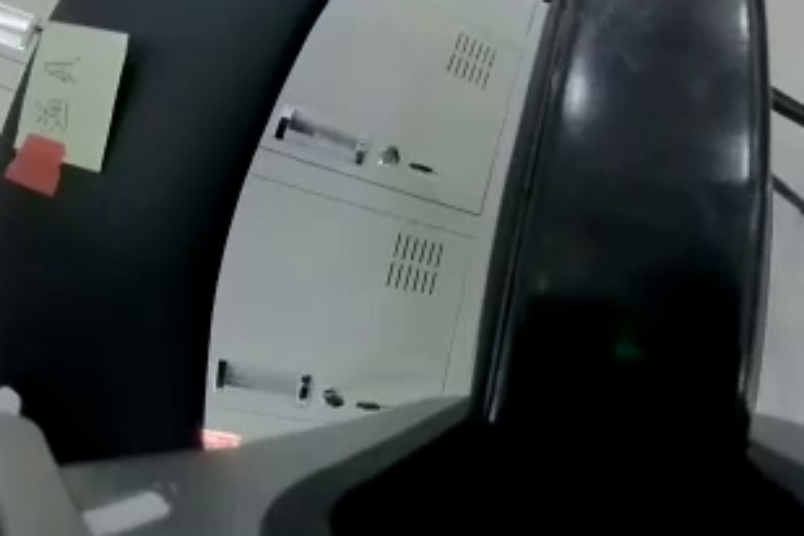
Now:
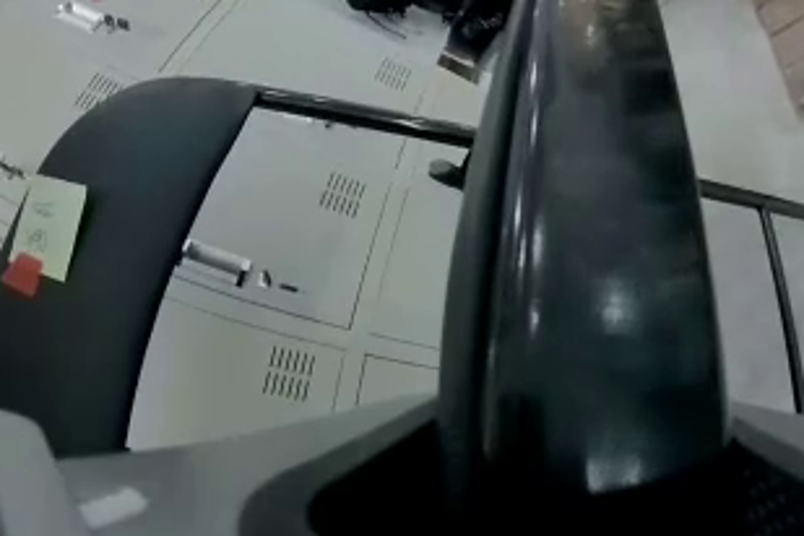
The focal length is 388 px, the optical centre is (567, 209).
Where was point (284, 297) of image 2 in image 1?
[407, 177]
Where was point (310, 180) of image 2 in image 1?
[434, 40]
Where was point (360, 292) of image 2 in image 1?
[489, 173]
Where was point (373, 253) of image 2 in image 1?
[503, 130]
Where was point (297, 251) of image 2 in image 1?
[420, 123]
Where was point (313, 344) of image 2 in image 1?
[441, 232]
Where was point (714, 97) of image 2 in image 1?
out of view
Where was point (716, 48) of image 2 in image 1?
out of view
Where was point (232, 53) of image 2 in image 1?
out of view
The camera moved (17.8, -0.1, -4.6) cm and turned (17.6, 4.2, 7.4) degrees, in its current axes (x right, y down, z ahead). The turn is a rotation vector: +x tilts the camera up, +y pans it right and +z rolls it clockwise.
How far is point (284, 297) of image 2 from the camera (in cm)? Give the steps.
Match in image 1: (407, 177)
Lens distortion: too large to triangulate
Estimated depth ≈ 47.4 cm
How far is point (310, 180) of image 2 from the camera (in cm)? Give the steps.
Match in image 1: (434, 40)
Lens distortion: too large to triangulate
Estimated depth ≈ 55.5 cm
